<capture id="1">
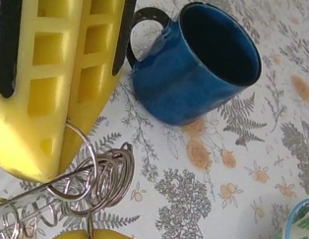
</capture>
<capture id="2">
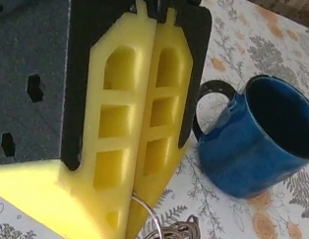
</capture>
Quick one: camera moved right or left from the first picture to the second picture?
left

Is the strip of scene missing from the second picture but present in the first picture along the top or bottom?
bottom

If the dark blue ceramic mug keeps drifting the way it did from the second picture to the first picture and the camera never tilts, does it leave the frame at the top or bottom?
top

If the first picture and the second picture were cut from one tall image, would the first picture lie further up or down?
down

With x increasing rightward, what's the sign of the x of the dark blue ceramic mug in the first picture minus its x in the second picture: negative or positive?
negative

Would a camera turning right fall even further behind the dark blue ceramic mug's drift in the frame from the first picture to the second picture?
no

